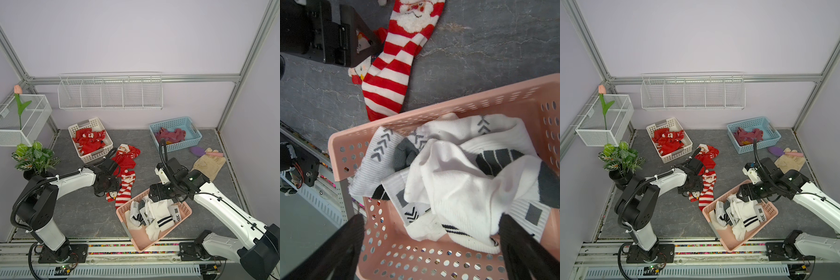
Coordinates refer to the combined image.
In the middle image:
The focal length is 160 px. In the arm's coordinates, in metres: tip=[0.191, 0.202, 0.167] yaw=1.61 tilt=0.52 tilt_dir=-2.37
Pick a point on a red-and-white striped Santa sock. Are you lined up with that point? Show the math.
Red-and-white striped Santa sock: pixel (396, 69)
Spot straight below the gripper: (456, 179)
Error right in the picture ≈ -0.111 m
Error up in the picture ≈ 0.133 m
Picture right, in the arm's axes = (cos(yaw), sin(yaw)) = (cos(1.61), sin(1.61)) = (-0.039, 0.999)
Picture up, in the arm's axes = (-sin(yaw), cos(yaw)) = (-0.999, -0.039)
Move = error right × picture right + error up × picture up = -0.111 × (-0.039, 0.999) + 0.133 × (-0.999, -0.039) = (-0.129, -0.116) m
New position = tip + move = (0.191, 0.202) + (-0.129, -0.116) = (0.062, 0.086) m
Length of the move = √((-0.129)² + (-0.116)²) = 0.173 m
Lined up (within 0.02 m)? 0.173 ≥ 0.02, so no
